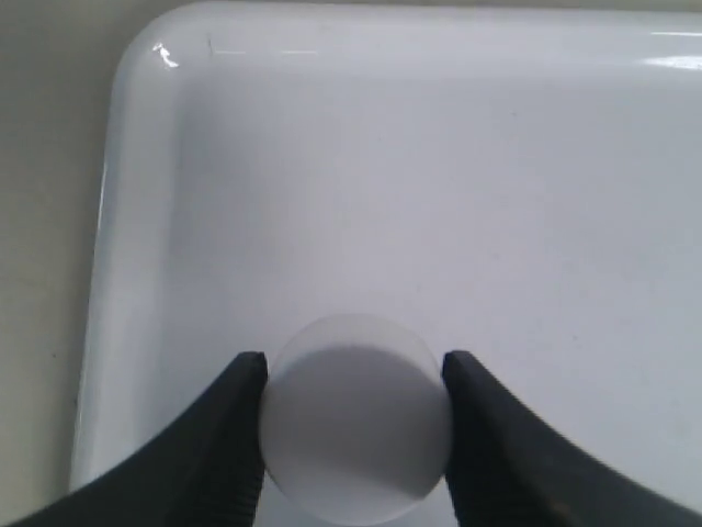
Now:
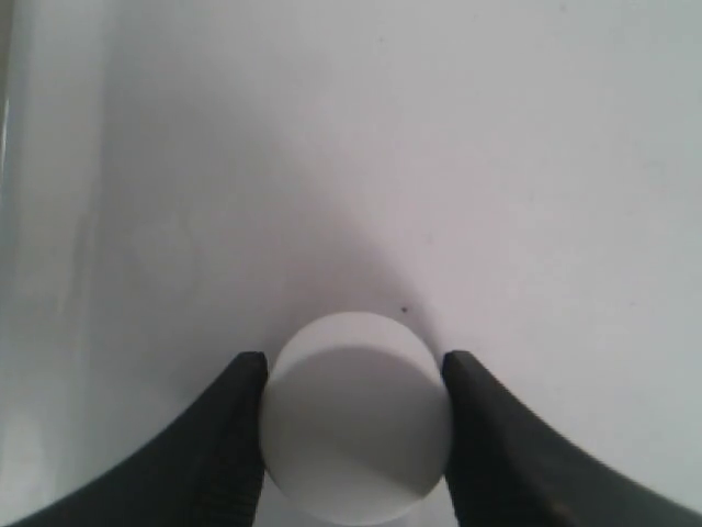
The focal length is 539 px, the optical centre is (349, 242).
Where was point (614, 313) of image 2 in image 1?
[562, 344]
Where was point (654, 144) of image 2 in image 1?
[587, 215]
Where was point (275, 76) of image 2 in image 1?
[302, 167]
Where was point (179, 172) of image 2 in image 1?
[230, 240]
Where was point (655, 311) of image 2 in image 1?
[593, 342]
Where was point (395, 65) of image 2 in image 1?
[391, 158]
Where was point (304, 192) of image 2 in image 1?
[324, 254]
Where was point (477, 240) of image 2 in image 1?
[456, 289]
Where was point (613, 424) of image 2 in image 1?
[564, 430]
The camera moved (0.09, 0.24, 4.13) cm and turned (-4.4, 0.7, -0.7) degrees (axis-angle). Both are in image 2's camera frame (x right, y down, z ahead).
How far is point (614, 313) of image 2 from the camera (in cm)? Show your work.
Same point in image 1: (562, 344)
Lens distortion: small
With the camera's turn undone = (562, 344) rotated by (4.4, -0.7, 0.7) degrees = (551, 304)
Parallax in x = 551 − 614 = -63 px
Pixels from centre = 551 − 349 = 202 px
Depth = (focal length × move right − pixels from centre × move ahead) / parallax = (539 × 0.09 − 202 × 4.13) / (-63) = (48.51 − 834.26) / (-63) = -785.75 / (-63) = 12.5 cm
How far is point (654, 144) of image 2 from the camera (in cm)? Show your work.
Same point in image 1: (587, 215)
Lens distortion: small
With the camera's turn undone = (587, 215) rotated by (4.4, -0.7, 0.7) degrees = (581, 176)
Parallax in x = 581 − 654 = -73 px
Pixels from centre = 581 − 349 = 232 px
Depth = (focal length × move right − pixels from centre × move ahead) / parallax = (539 × 0.09 − 232 × 4.13) / (-73) = (48.51 − 958.16) / (-73) = -909.65 / (-73) = 12.5 cm
